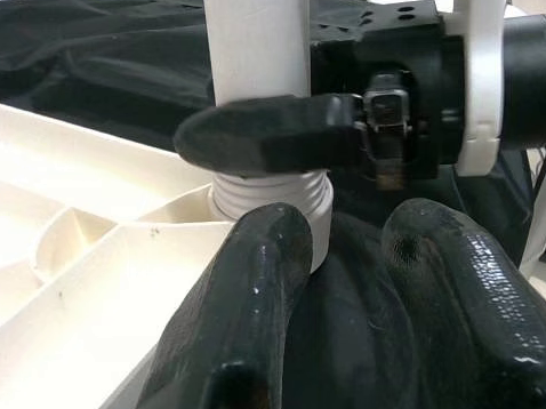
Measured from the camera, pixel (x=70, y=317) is sixteen centimetres away.
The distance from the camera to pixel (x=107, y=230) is nineteen centimetres.
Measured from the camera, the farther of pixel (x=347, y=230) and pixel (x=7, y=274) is pixel (x=347, y=230).
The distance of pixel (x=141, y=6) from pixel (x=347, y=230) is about forty-seven centimetres.
